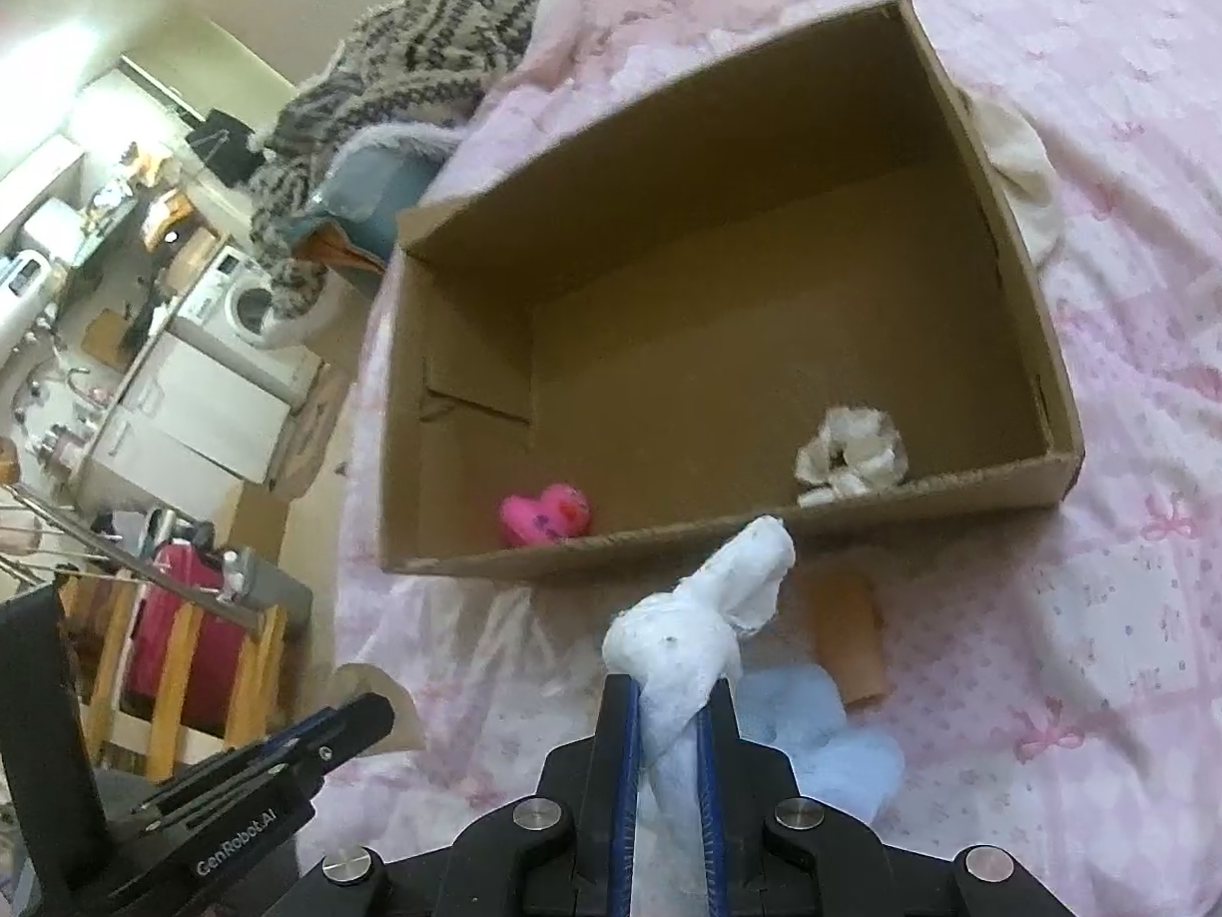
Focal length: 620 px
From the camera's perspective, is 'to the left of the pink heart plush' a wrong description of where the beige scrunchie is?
yes
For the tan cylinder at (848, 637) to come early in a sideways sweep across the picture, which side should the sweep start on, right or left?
right
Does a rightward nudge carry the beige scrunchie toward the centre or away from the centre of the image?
away from the centre
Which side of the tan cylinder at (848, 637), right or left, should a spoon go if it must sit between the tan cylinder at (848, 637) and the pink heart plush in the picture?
left
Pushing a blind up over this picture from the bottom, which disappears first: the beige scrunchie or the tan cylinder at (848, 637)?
the tan cylinder
